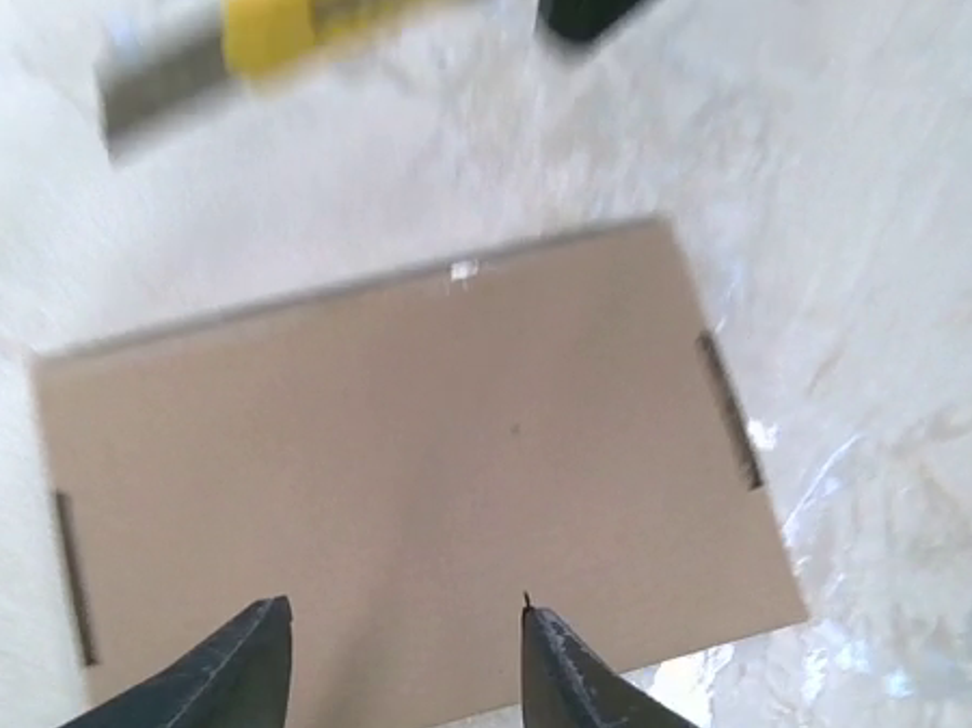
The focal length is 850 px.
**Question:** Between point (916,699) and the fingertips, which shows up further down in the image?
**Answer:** point (916,699)

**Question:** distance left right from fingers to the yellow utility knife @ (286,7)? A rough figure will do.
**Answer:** 0.02 metres to the left

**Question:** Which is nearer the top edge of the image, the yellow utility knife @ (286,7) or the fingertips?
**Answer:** the yellow utility knife @ (286,7)

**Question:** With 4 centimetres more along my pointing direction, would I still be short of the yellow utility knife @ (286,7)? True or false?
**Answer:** true

